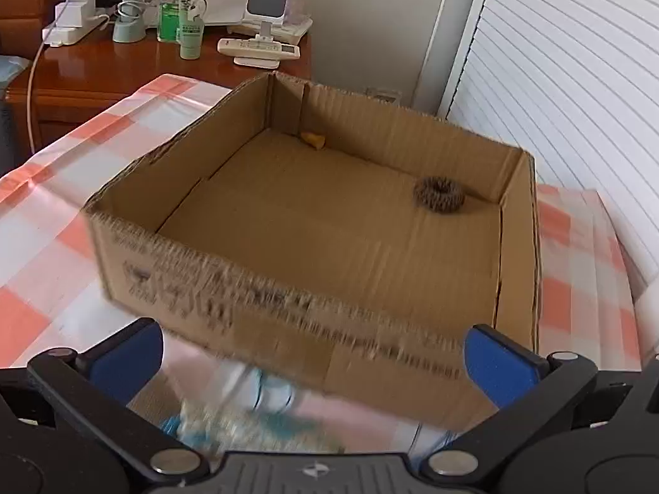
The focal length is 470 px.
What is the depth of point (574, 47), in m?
0.561
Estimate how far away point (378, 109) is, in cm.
41.6
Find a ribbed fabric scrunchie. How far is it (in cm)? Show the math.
Position in the image: (438, 195)
Edge pixels: (413, 195), (466, 195)
Span in the image = 466 - 413 = 53 px
Physical span ~ 4.8 cm
Distance from the camera = focal length * physical span / span in the image = 470 * 4.8 / 53 = 42.6 cm
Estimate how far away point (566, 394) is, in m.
0.070
